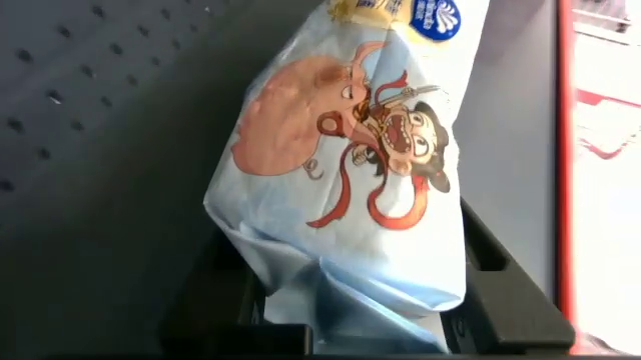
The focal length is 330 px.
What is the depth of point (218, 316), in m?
0.072
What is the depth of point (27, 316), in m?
0.159
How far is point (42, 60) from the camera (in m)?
0.188
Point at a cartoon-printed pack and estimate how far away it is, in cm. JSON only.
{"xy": [333, 196], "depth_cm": 8.3}
